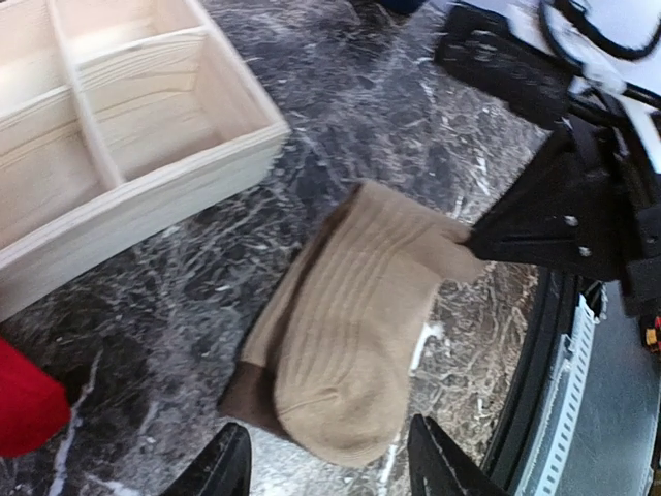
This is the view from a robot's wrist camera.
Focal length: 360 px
Prompt: What's the distance to the wooden tray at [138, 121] from the camera position?
A. 0.385 m
B. 0.179 m
Response: B.

Prompt: how far do the fingers have to go forward to get to the tan-brown ribbed sock
A. 0.437 m
B. 0.145 m
C. 0.252 m
D. 0.084 m
Response: D.

Prompt: The wooden tray — how much sideways and how much up or down to line up?
A. right: 0.108 m, up: 0.080 m
B. left: 0.108 m, down: 0.080 m
C. left: 0.108 m, up: 0.080 m
D. right: 0.108 m, down: 0.080 m
Response: C.

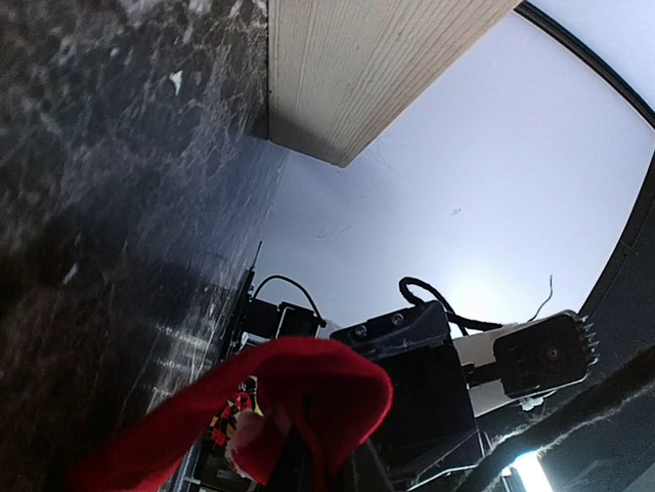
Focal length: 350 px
Prompt: What's the distance to the red cloth at [349, 388] from the camera position?
A. 0.079 m
B. 0.038 m
C. 0.026 m
D. 0.055 m
Response: A.

Prompt: The red cloth at [349, 388] — how much sideways and how much up or down to line up?
A. right: 0.005 m, up: 0.021 m
B. right: 0.005 m, down: 0.021 m
Response: A.

